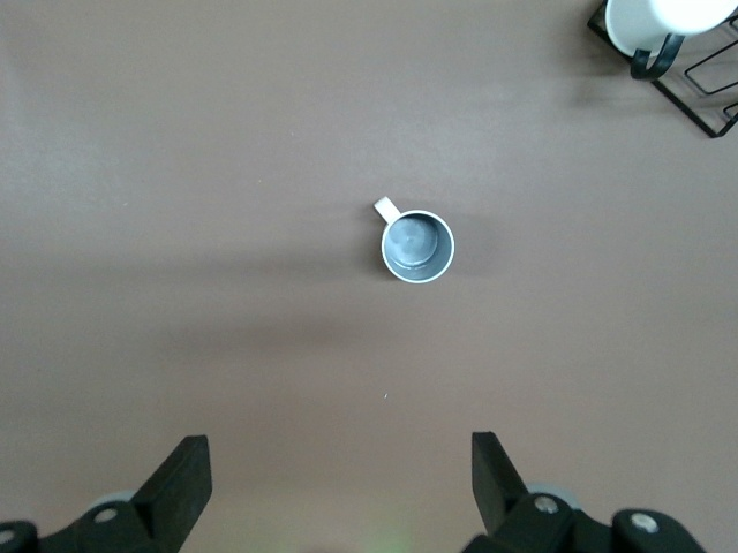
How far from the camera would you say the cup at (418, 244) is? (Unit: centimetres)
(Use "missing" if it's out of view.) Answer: Around 59.2 cm.
